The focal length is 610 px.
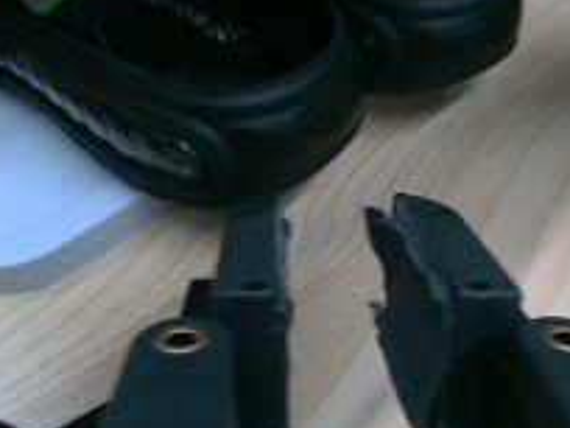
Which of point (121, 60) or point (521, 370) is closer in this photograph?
point (521, 370)

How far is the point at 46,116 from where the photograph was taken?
17.7 cm

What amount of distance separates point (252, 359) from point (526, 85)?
0.20 m

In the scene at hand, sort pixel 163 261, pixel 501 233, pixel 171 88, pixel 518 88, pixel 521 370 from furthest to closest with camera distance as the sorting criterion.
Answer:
pixel 518 88
pixel 501 233
pixel 163 261
pixel 171 88
pixel 521 370

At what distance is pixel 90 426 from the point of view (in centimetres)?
7.2

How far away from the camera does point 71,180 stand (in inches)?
6.47

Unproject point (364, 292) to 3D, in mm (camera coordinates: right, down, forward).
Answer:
(22, 22, 166)

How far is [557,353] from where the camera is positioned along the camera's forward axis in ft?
0.23

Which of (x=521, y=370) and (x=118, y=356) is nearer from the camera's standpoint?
(x=521, y=370)

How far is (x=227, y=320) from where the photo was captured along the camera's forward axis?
3.13 inches

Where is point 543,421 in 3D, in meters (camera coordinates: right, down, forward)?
(0.029, 0.023, 0.065)

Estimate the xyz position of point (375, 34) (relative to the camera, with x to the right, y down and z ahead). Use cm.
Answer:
(2.6, -5.1, 17.9)

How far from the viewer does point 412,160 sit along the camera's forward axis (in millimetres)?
201

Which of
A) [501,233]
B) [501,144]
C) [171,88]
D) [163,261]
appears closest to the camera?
[171,88]

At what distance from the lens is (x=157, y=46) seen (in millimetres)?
151

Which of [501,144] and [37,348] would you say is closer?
[37,348]

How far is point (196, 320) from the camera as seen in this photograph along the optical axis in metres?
0.08

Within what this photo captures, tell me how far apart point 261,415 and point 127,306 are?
3.13 inches

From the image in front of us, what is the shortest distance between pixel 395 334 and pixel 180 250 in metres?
0.08

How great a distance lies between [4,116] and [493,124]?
160 millimetres

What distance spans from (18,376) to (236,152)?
0.237 feet

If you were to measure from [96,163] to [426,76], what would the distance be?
10.0cm

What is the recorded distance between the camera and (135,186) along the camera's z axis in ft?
0.53
